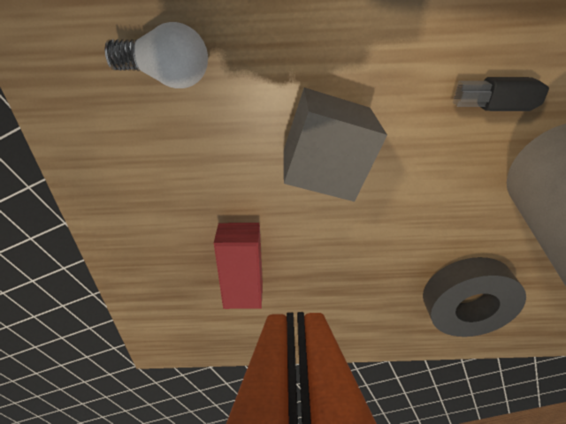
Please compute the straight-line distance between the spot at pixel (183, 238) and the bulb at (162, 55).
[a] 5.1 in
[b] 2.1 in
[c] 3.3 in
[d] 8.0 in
a
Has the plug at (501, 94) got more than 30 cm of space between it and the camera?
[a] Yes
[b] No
b
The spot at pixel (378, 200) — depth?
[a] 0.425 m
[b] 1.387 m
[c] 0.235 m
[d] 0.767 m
c
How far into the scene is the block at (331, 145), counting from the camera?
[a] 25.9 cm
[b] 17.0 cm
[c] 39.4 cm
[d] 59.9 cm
b
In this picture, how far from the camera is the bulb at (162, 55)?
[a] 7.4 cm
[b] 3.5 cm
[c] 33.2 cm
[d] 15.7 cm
d
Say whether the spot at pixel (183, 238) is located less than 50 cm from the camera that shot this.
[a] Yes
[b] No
a
